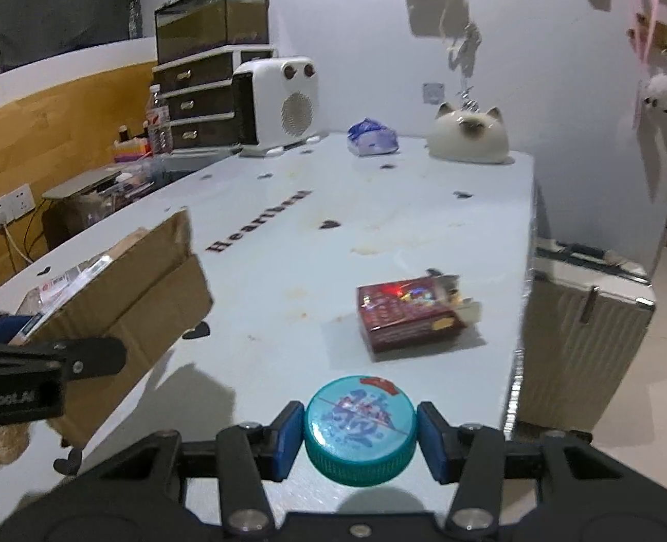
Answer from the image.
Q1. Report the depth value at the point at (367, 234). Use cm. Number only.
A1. 46.3

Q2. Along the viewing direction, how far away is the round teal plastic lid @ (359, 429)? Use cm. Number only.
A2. 11.6

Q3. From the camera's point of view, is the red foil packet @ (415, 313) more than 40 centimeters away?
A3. No

